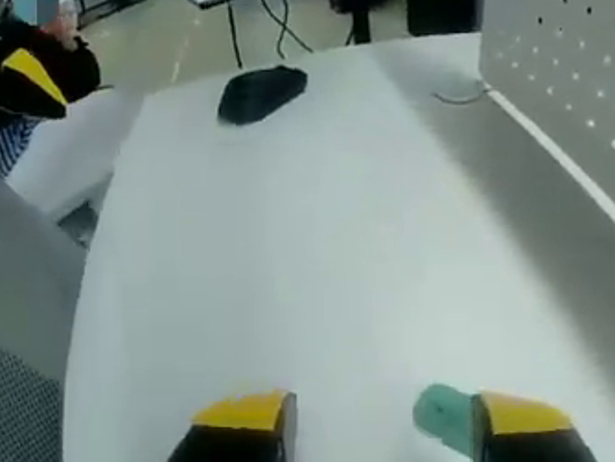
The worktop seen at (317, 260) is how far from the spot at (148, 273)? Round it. About 5 inches apart.
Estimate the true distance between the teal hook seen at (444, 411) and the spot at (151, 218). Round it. My estimate is 10 inches.
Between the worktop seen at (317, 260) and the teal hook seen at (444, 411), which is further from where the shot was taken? The worktop sits farther back.
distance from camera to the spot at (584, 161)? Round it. Roughly 9 inches.
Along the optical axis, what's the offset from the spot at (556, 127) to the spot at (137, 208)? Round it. Estimated 2 inches.
